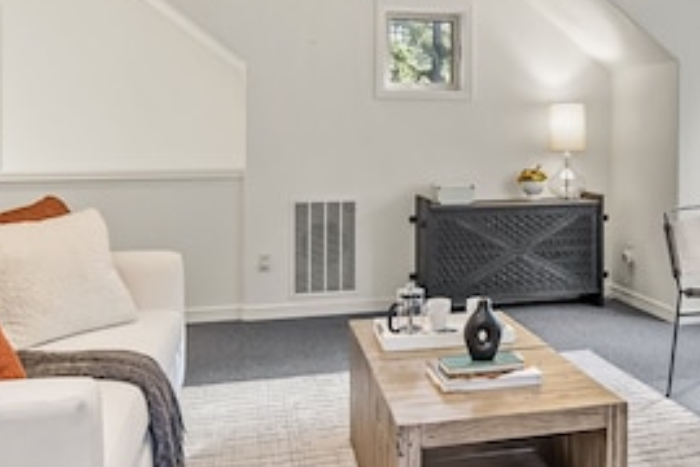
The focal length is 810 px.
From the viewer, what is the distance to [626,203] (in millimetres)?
5324

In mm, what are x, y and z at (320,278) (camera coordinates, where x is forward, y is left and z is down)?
(5378, 149, 272)

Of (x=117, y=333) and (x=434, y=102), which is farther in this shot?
(x=434, y=102)

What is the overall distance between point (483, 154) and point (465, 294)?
1.01 metres

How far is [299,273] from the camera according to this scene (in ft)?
17.6

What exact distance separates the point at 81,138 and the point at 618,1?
11.8ft

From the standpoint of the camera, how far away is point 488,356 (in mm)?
2311

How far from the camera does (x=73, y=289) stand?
288 cm

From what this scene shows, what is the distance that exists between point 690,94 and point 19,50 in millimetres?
4289

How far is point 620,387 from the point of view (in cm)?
350

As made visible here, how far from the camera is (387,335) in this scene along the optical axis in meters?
2.71

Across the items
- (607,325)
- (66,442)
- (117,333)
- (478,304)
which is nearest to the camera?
(66,442)

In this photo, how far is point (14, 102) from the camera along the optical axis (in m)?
5.72

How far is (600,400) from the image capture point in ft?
6.60

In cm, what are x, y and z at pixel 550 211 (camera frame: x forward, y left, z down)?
(507, -130, -14)

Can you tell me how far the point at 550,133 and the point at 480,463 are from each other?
11.1 feet

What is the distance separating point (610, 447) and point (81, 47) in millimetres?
4757

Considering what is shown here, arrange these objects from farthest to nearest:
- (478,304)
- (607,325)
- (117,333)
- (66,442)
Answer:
(607,325)
(117,333)
(478,304)
(66,442)

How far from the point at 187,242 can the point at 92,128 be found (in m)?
1.11

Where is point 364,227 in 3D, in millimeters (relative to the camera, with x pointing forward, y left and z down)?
(5393, -124, -55)

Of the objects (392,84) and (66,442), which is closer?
(66,442)

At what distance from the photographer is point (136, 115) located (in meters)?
5.79
